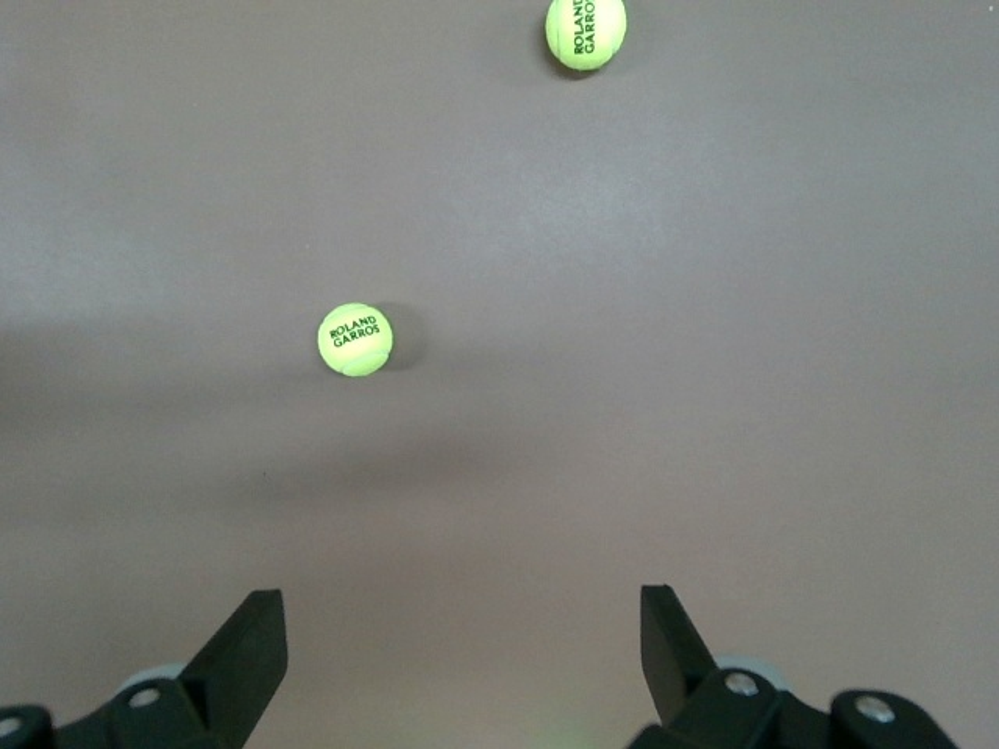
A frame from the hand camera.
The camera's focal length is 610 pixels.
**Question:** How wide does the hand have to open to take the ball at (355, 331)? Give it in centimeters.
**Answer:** 6

